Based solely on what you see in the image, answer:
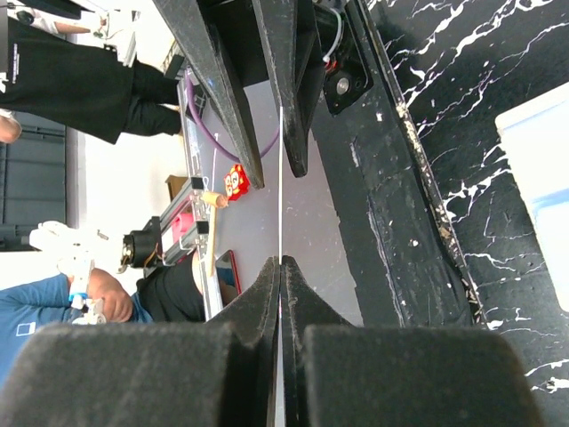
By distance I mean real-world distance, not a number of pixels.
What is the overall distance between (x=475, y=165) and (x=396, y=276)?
5.39 inches

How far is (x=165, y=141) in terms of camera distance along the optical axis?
98.87 inches

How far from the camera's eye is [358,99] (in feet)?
1.392

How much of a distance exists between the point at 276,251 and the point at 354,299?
178 mm

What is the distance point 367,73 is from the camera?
0.407m

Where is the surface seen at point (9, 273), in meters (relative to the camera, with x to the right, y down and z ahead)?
(-1.413, 0.289, 1.766)

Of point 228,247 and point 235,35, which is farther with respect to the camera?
point 228,247

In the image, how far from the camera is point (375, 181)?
15.67 inches

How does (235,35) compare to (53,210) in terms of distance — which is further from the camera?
(53,210)

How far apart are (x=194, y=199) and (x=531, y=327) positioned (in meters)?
0.694

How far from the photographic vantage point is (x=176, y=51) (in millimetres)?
910

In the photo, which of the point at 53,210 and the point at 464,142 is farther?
the point at 53,210

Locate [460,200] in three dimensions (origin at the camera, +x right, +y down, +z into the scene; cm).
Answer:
(16.1, -1.5, 31.7)

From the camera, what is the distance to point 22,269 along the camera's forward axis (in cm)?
180.3

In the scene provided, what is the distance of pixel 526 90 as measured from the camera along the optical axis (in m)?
0.275

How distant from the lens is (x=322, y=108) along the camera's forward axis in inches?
18.65

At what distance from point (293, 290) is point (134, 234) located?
97.9 centimetres
